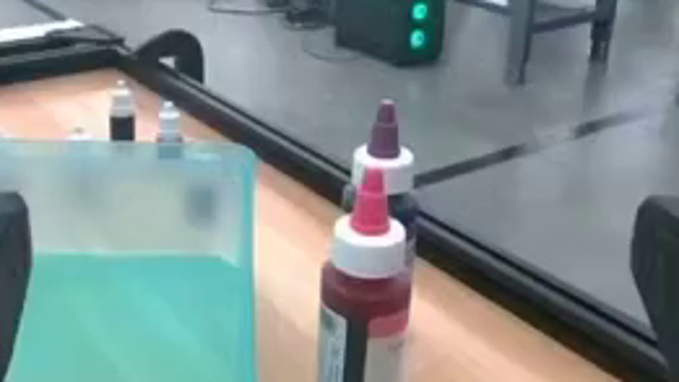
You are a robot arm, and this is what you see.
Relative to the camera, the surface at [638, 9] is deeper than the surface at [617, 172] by 1.78 meters.
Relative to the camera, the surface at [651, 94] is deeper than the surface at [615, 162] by 0.58 meters.
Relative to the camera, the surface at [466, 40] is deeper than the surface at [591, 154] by 1.06 meters.
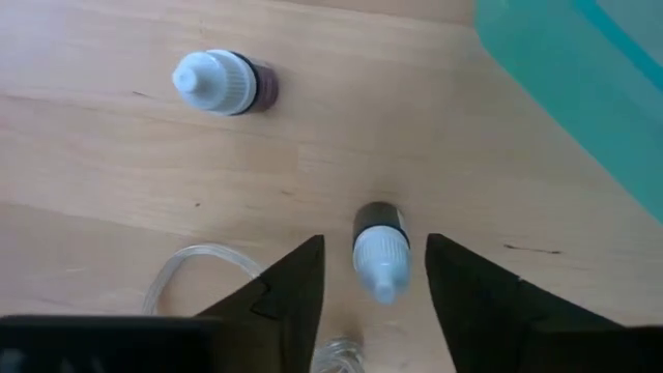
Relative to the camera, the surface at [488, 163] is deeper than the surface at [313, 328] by 0.04 meters.
